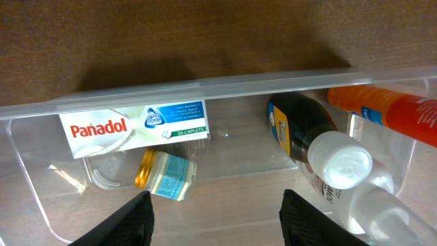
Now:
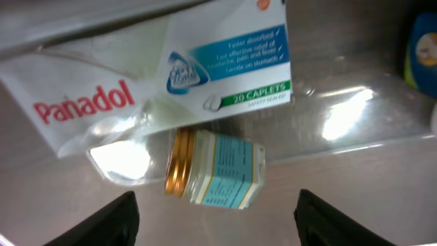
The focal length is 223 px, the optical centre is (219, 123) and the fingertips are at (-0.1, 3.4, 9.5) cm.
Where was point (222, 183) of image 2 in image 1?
[168, 180]
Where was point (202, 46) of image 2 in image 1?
[163, 106]
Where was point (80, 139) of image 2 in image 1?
[91, 147]
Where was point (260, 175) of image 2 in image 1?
[192, 180]
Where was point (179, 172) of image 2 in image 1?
[144, 173]
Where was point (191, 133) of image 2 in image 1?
[154, 151]
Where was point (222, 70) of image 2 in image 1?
[172, 118]
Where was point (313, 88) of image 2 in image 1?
[227, 134]
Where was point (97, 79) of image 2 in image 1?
[110, 116]
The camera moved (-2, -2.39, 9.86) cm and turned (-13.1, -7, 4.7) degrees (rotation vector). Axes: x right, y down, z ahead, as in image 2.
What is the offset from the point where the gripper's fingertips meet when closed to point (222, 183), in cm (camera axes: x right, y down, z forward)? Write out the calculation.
Match in image 1: (168, 180)
Lens distortion: small
Without the rotation = (168, 180) rotated by (13.1, 7, -4.7) degrees = (200, 130)
Disparity in y = 130 - 183 = -53 px
Pixels from centre = 130 - 123 = 7 px
Depth = (focal length * move down - pixels from centre * move ahead) / disparity = (223 * (-2.39) - 7 * 9.86) / (-53) = (-532.97 - 69.02) / (-53) = -601.99 / (-53) = 11.4 cm
Right of the camera = (x - centre x) * depth / focal length = (222 - 219) * 11.4 / 223 = 0.2 cm
Down from the camera = (y - centre y) * depth / focal length = (183 - 123) * 11.4 / 223 = 3.1 cm
Offset = (right, down, depth) - fingertips = (0.2, 3.1, 11.4) - (-0.1, 3.4, 9.5) = (0.3, -0.3, 1.9) cm
Between the fingers? no
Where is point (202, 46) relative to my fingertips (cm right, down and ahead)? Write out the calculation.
Match in image 1: (163, 106)
Lens distortion: small
Without the rotation = (163, 106) rotated by (13.1, 7, -4.7) degrees = (186, 58)
Disparity in x = 186 - 202 = -16 px
Pixels from centre = 186 - 219 = -33 px
Depth = (focal length * move right - pixels from centre * move ahead) / disparity = (223 * (-2) - (-33) * 9.86) / (-16) = (-446 - (-325.38)) / (-16) = -120.62 / (-16) = 7.5 cm
Right of the camera = (x - centre x) * depth / focal length = (202 - 219) * 7.5 / 223 = -0.6 cm
Down from the camera = (y - centre y) * depth / focal length = (46 - 123) * 7.5 / 223 = -2.6 cm
Offset = (right, down, depth) - fingertips = (-0.6, -2.6, 7.5) - (-0.1, 3.4, 9.5) = (-0.5, -6.0, -2.0) cm
Between the fingers? no
